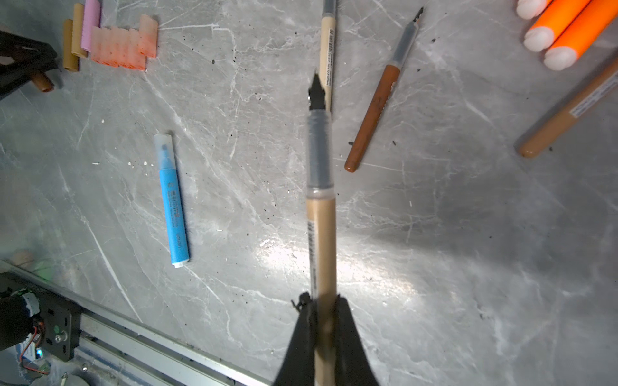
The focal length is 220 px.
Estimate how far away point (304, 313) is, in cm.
8.4
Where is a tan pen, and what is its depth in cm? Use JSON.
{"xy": [541, 137], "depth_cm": 13.7}
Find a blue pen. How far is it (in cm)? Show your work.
Location: (172, 205)
Edge pixels: (162, 134), (181, 266)
Apparent span = √((181 - 162)² + (266 - 134)²) = 133 px
Physical span ≈ 13.2 cm
Depth = focal length × physical span / apparent span = 220 × 13.2 / 133 = 21.8 cm
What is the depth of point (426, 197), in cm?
16.5
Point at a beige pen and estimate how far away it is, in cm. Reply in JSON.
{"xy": [327, 39], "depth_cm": 18.2}
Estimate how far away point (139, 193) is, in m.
0.258
